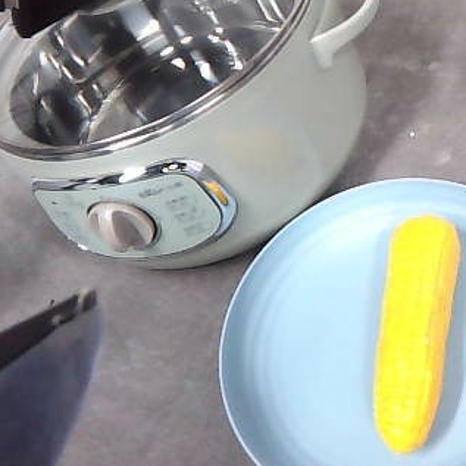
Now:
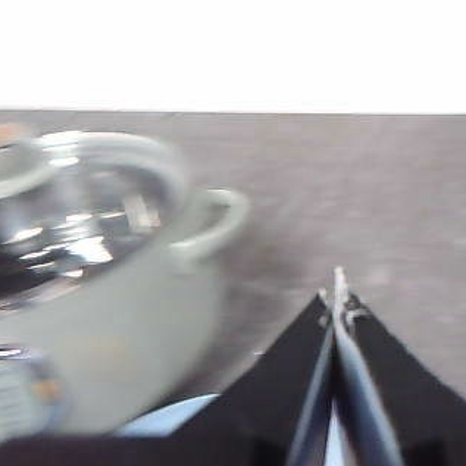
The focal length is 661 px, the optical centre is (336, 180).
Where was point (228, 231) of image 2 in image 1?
[363, 15]
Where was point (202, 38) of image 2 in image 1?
out of view
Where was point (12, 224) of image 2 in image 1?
[137, 23]
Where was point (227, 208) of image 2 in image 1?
out of view
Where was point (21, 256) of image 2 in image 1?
[153, 55]
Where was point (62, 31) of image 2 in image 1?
out of view
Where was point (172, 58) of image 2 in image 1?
out of view
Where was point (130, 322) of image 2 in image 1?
[281, 124]
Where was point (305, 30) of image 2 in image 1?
out of view
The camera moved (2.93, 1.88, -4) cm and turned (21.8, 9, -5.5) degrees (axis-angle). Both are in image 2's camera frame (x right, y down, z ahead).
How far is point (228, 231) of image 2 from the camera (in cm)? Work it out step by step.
Same point in image 1: (363, 15)
Lens distortion: small
Corrected for the turn = (363, 15) rotated by (-21.8, -9, 5.5) degrees = (262, 269)
Disparity in y = 269 - 231 = 38 px
Pixels from centre = 269 - 180 = 89 px
Depth = (focal length * move down - pixels from centre * move ahead) / disparity = (661 * 1.88 - 89 * (-4)) / 38 = (1242.68 - (-356)) / 38 = 1598.68 / 38 = 42.1 cm
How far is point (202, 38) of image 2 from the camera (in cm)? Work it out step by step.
Same point in image 1: out of view, so can't triangulate
Estimated depth ~ 87.5 cm
